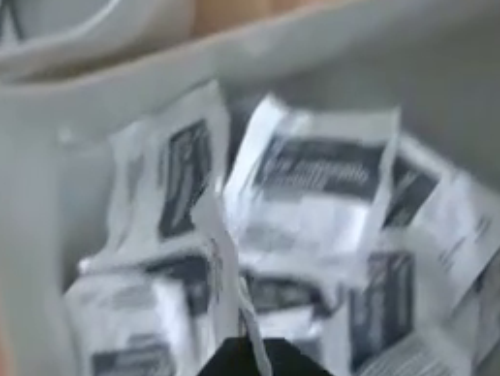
10 cm of clearance, enough for the small white packet at (314,163)? Return a boolean.
True
What distance is the small white packet at (314,163) from the camera at (centimeters)? Tell me briefly.
About 18.9 cm from the camera.
